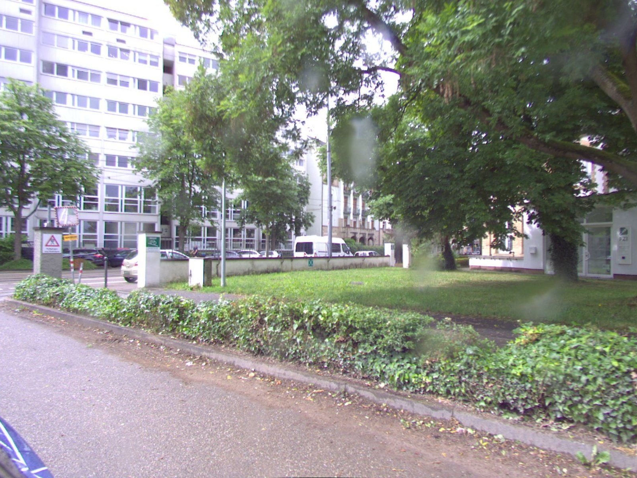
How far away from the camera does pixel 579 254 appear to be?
14.1m

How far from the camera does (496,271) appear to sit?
20723 mm

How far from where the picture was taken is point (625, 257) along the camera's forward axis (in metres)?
17.1

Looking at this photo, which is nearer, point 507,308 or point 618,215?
point 507,308

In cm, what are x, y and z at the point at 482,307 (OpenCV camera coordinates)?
(322, 130, 776)

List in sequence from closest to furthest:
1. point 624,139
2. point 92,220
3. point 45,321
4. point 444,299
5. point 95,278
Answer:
point 45,321
point 444,299
point 624,139
point 95,278
point 92,220

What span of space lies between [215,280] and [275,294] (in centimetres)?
400

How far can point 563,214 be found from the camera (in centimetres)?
1158

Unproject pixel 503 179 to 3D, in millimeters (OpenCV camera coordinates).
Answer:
(5123, -1598, 10921)

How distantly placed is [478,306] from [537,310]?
3.30 ft

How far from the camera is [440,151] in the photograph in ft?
40.4

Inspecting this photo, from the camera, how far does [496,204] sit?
36.6ft

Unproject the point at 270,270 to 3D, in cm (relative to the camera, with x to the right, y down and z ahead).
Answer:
(-218, 140, 1827)

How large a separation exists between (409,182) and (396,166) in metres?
1.39

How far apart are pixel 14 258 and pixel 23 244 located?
7.65 metres

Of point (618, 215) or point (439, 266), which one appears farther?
point (439, 266)

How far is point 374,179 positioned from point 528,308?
582cm

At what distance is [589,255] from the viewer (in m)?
18.6

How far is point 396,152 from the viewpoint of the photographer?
12.6m

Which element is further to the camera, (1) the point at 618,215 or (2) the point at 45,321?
(1) the point at 618,215

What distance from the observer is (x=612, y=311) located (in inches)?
272

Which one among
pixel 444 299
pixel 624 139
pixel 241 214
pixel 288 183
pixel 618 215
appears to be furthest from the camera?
pixel 241 214

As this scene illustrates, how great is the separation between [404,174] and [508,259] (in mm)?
12826
